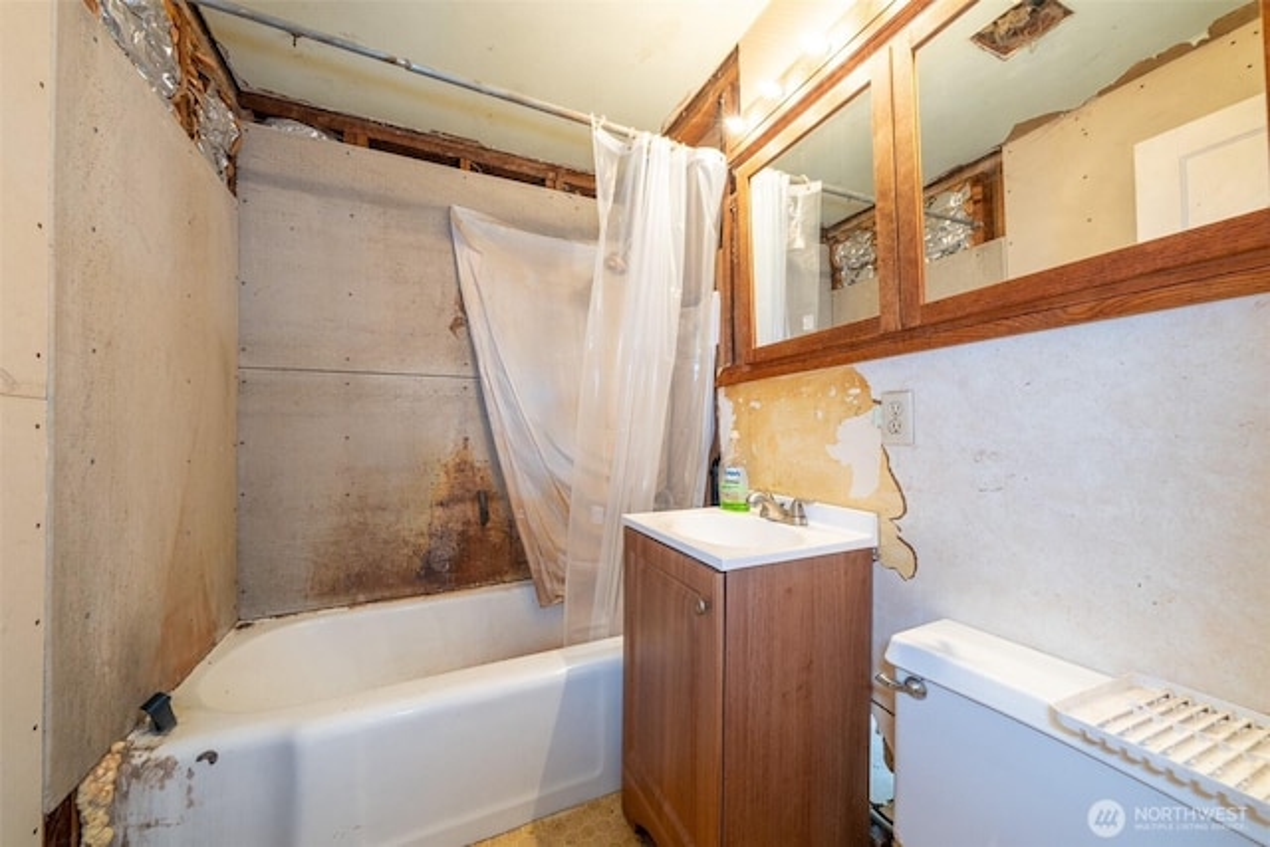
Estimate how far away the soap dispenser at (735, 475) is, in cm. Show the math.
Endpoints: (731, 428), (734, 511)
Physical span ≈ 26.2 cm
Span in the image = √((734 − 731)² + (511 − 428)²) = 83 px
Focal length ≈ 440 px
Distance from the camera = focal length × physical span / span in the image = 440 × 26.2 / 83 = 138.9 cm
